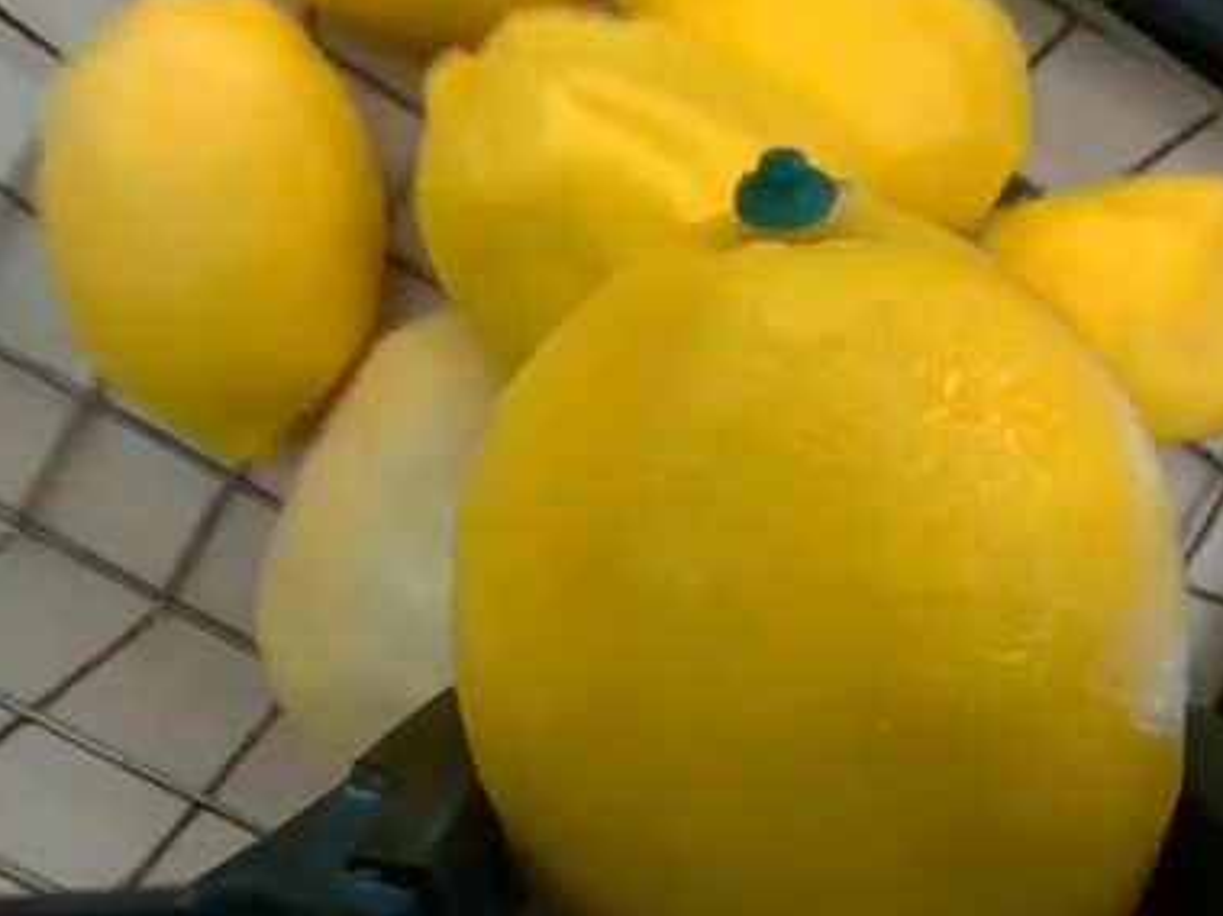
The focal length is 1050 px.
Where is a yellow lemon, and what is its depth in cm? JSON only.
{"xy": [824, 643], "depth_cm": 6.5}
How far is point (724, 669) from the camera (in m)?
0.066
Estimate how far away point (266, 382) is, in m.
0.161
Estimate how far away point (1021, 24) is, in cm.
20.1
